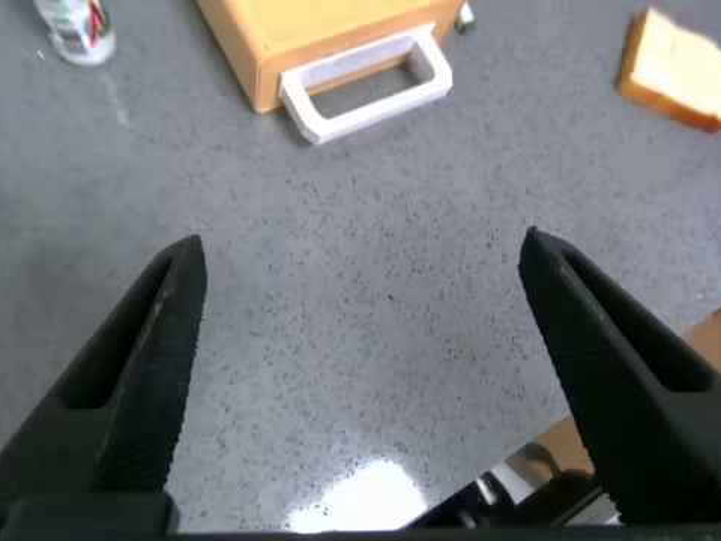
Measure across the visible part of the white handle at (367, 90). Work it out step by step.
True size ≈ 6.3 cm
Opposite edges: (353, 48), (379, 121)
Size in the image = √((379 − 353)² + (121 − 48)²) = 77 px
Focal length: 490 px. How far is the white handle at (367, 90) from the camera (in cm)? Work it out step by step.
Depth = focal length × true size / size in the image = 490 × 6.3 / 77 = 40.1 cm
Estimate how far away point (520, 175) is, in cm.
46.1
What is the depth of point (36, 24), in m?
0.41
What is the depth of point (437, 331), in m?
0.41
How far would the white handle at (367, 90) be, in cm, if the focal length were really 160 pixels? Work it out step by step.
Depth = focal length × true size / size in the image = 160 × 6.3 / 77 = 13.1 cm
